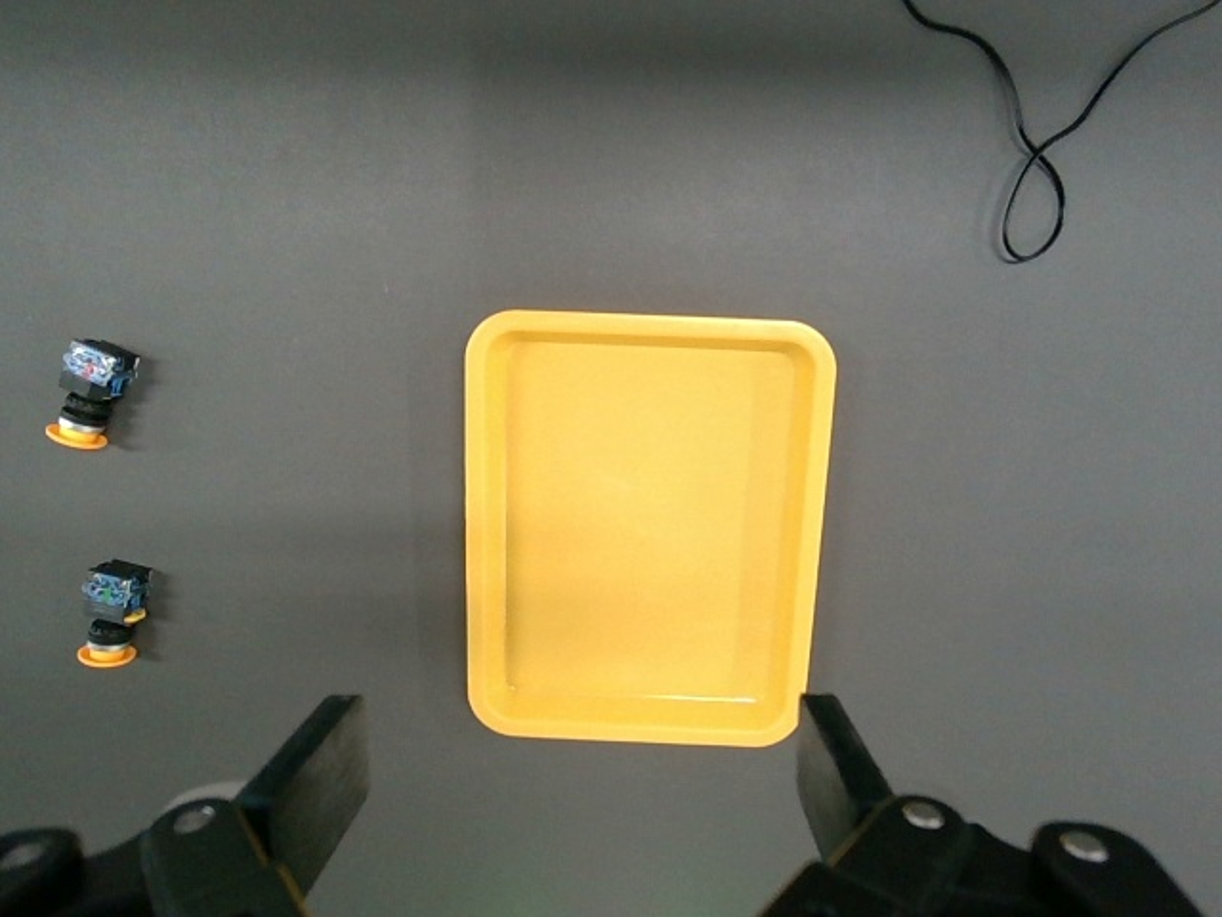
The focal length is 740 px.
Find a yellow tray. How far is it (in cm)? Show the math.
Location: (646, 449)
Edges: (634, 741), (652, 315)
Apparent size = sqrt((652 - 634)^2 + (741 - 315)^2) = 426 px
Real size: about 33.6 cm
Depth = focal length * real size / apparent size = 740 * 33.6 / 426 = 58.4 cm
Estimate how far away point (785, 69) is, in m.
0.512
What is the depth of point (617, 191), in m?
0.531
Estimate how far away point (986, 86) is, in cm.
51.0
